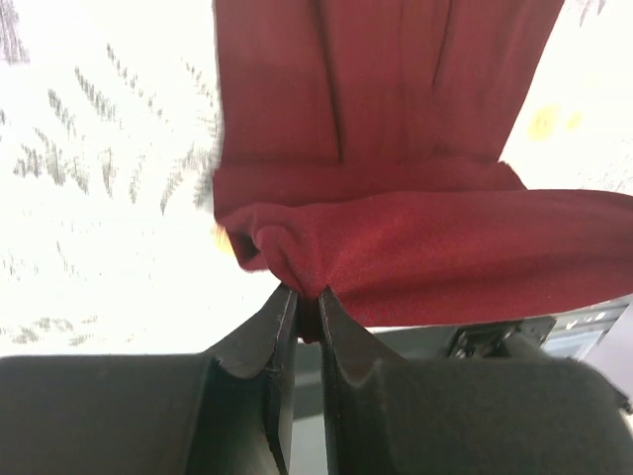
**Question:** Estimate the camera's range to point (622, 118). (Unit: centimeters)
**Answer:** approx. 38.4 centimeters

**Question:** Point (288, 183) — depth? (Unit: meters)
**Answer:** approx. 0.253 meters

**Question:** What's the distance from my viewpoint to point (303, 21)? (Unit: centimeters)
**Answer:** approx. 22.1 centimeters

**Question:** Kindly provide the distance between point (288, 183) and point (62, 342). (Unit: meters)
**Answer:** approx. 0.194 meters

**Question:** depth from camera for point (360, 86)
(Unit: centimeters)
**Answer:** approx. 25.1 centimeters

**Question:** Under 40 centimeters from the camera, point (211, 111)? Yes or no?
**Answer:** yes

